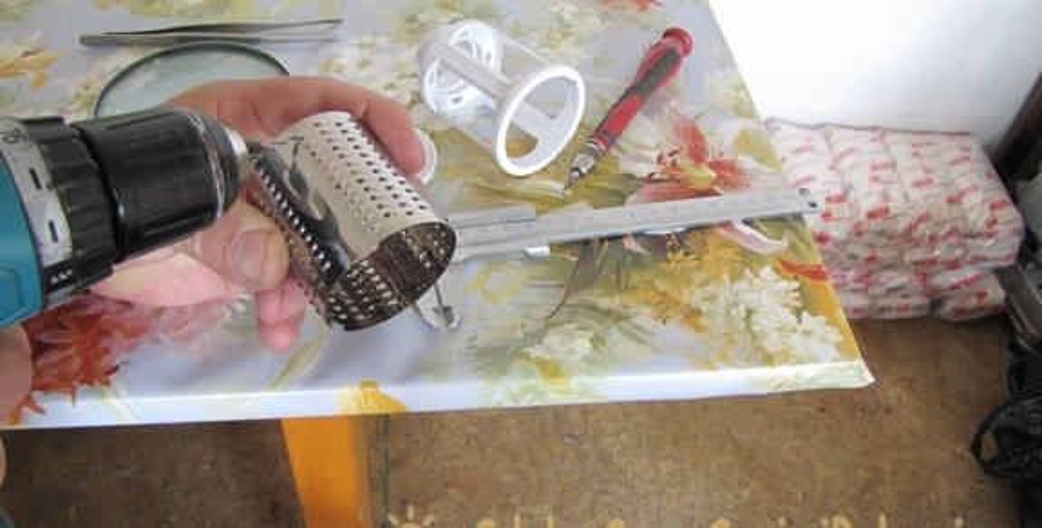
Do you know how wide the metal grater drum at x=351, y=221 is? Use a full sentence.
Edge to edge, the metal grater drum at x=351, y=221 spans 5.8 cm.

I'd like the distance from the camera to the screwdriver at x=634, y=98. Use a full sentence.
The distance from the camera to the screwdriver at x=634, y=98 is 70.8 cm.

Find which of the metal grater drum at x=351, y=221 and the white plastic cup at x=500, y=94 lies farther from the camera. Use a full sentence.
Between the metal grater drum at x=351, y=221 and the white plastic cup at x=500, y=94, the one lying at greater depth is the white plastic cup.

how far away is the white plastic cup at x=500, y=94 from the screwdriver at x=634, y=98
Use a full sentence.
The estimated distance from the white plastic cup at x=500, y=94 to the screwdriver at x=634, y=98 is 9.2 cm.

